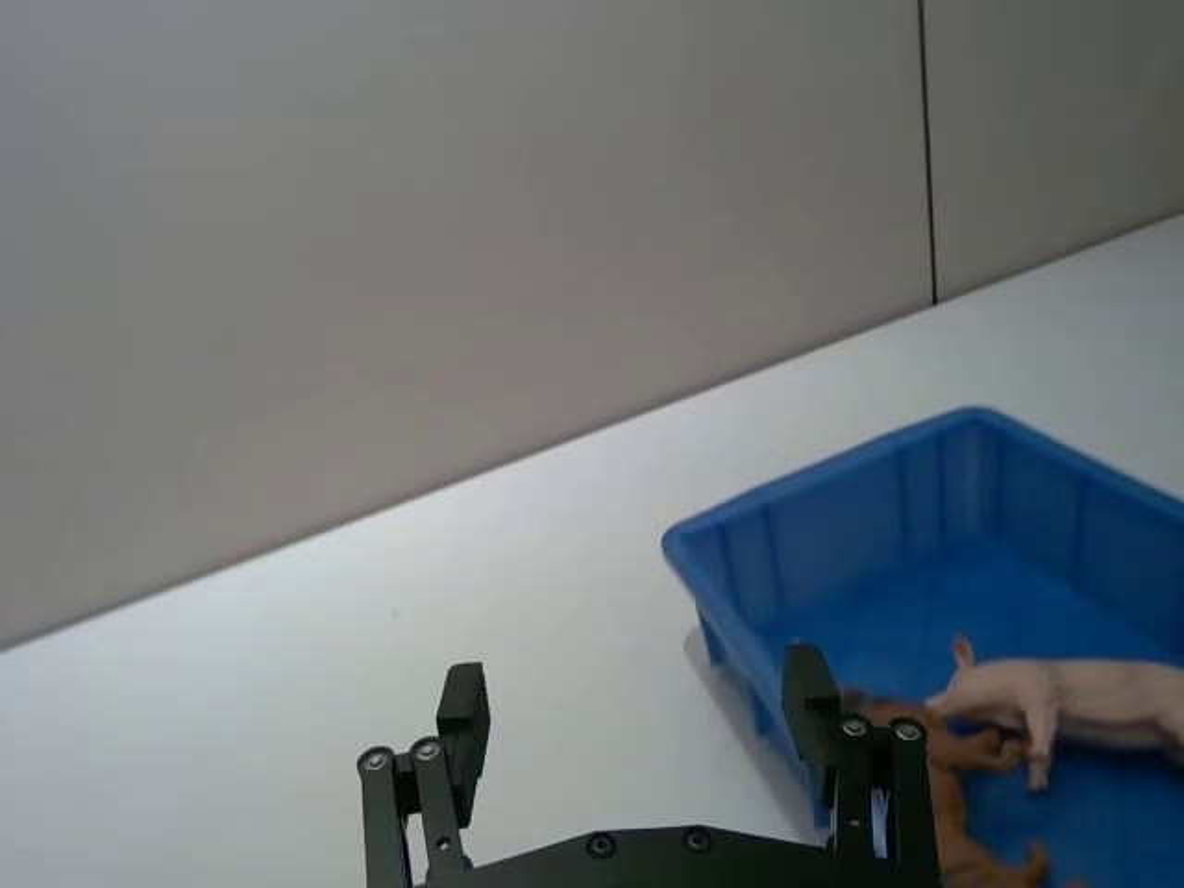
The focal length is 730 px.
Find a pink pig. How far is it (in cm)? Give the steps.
Position in the image: (1120, 703)
Opposite edges: (1047, 787), (1064, 660)
Apparent size = sqrt((1064 - 1047)**2 + (787 - 660)**2) = 128 px
Actual size ~ 4.4 cm
Distance from the camera = focal length * actual size / apparent size = 730 * 4.4 / 128 = 25.1 cm
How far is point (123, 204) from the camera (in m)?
0.435
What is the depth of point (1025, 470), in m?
0.327
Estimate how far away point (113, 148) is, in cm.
42.4
